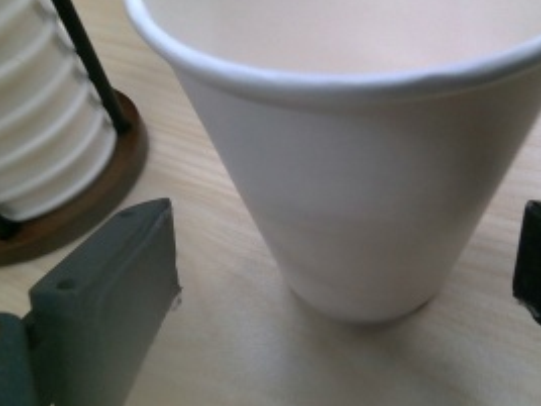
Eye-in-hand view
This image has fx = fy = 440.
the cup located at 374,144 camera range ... 6.5 centimetres
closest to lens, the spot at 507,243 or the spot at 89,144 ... the spot at 507,243
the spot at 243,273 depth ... 16.3 centimetres
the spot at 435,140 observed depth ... 6.5 centimetres
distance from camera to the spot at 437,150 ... 6.7 centimetres
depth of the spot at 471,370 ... 12.9 centimetres
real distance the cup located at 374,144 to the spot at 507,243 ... 11.4 centimetres
